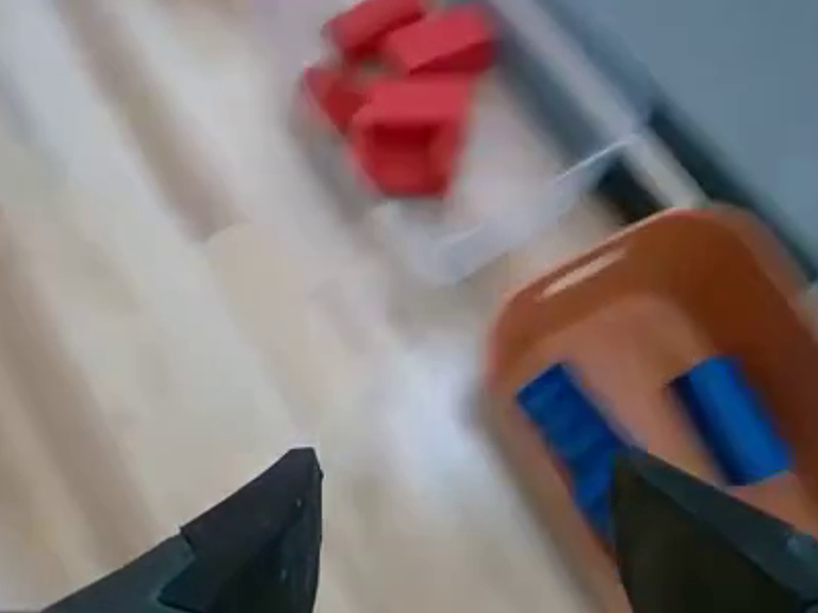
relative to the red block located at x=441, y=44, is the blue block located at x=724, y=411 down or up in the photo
down
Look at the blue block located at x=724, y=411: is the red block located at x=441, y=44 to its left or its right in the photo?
left
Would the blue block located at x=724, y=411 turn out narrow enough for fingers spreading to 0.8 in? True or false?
false
